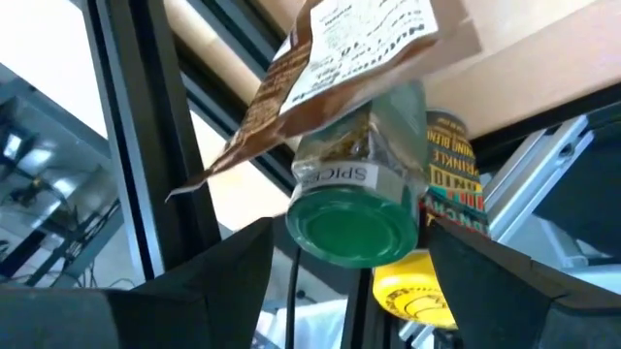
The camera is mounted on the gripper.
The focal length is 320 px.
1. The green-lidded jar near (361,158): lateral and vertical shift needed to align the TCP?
Right: 0.5 cm, up: 2.7 cm
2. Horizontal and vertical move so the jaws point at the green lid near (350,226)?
Right: 0.2 cm, up: 0.5 cm
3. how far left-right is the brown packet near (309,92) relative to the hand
Left: 1.1 cm
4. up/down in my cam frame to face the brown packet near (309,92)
Up
